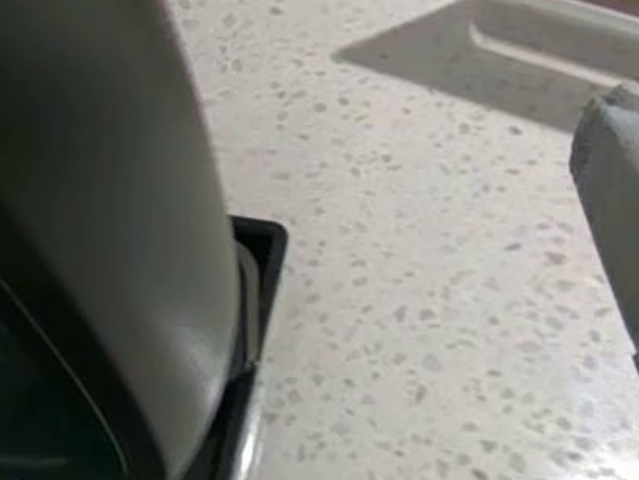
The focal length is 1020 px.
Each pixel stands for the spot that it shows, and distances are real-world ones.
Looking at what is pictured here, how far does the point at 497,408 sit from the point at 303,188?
0.261 ft

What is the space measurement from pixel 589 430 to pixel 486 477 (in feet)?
0.09

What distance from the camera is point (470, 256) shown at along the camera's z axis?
28.3 cm

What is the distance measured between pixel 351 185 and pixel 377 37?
53mm

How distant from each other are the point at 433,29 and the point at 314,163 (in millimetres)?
59

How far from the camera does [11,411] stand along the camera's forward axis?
0.478ft

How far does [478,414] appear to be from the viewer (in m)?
0.26

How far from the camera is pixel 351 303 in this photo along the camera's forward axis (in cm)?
27.6

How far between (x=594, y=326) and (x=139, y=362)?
0.589ft

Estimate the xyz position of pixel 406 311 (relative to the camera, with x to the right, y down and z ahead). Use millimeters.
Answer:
(21, 19, 275)

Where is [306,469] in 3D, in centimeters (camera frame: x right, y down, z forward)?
(-0.4, 5.6, 25.5)

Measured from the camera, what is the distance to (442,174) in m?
0.29

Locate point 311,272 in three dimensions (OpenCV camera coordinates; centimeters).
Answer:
(-0.3, 0.9, 28.2)

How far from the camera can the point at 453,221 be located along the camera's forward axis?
288mm

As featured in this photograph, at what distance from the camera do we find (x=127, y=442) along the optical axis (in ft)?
0.40

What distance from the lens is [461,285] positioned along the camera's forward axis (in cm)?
27.8

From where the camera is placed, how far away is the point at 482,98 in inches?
12.13
